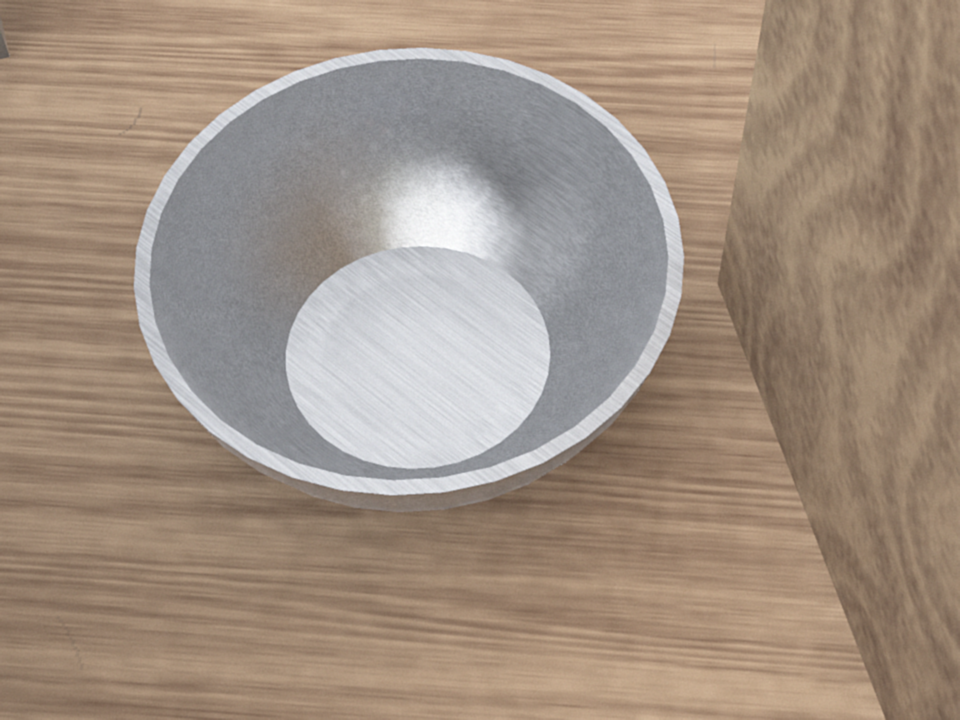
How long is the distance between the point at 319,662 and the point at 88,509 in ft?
0.198

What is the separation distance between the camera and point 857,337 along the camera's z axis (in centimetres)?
29.8

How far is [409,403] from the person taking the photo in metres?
0.363

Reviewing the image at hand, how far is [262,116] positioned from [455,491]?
3.96 inches

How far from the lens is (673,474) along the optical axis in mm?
357

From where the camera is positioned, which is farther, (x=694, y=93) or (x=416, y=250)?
(x=694, y=93)

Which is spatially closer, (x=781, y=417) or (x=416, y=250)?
(x=781, y=417)

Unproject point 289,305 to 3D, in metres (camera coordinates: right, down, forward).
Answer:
(-0.042, -0.012, 0.374)

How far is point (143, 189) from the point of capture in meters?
0.400

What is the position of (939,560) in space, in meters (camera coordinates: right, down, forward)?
(0.075, 0.033, 0.281)

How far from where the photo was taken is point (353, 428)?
1.180 ft

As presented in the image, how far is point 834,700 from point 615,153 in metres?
0.118

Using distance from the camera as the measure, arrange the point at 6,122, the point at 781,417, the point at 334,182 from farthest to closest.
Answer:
the point at 6,122 → the point at 334,182 → the point at 781,417

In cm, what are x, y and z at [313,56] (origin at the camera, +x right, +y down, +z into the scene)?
(-4.1, -7.5, 42.2)

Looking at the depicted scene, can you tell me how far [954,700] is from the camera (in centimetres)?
28.8

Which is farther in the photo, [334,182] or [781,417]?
[334,182]

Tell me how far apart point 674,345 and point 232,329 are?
0.095 m

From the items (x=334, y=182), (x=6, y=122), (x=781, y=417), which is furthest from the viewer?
(x=6, y=122)

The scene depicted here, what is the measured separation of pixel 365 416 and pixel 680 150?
0.338 ft

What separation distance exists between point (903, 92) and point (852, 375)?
0.216 feet

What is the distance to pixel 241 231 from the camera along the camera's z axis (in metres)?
0.368

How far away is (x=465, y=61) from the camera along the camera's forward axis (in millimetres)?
365

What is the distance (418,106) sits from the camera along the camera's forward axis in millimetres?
374
